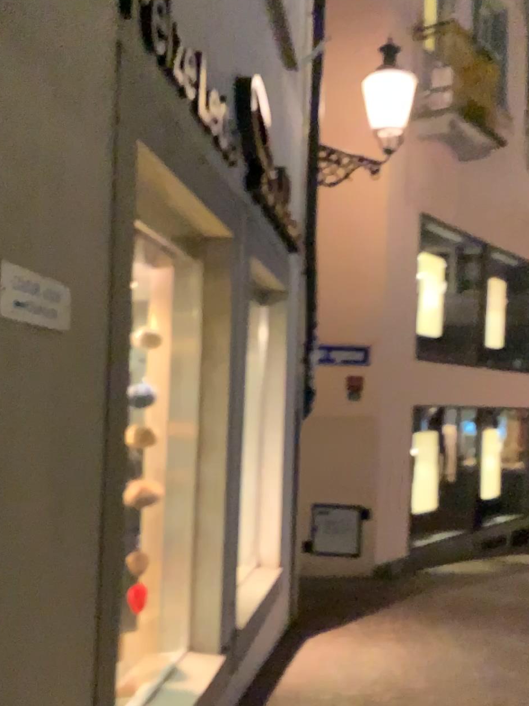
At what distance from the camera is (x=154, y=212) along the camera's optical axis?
134 inches

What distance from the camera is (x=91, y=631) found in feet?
7.49

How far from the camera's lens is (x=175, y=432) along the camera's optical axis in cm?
416

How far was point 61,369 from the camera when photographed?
2.01m

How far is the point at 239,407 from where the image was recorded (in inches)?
166

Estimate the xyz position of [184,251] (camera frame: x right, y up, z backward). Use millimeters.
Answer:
(-356, 454, -4091)

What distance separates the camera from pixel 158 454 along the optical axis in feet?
13.3

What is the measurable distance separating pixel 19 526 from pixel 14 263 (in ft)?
1.66

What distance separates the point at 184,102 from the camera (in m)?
2.90

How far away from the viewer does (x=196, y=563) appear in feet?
14.1

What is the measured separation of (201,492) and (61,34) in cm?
267

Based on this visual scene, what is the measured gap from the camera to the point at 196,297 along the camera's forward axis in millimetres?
4099

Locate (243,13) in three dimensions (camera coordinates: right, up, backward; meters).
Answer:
(-0.09, 1.43, -3.88)

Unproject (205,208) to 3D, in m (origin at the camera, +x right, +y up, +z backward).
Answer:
(-0.22, 0.55, -3.47)
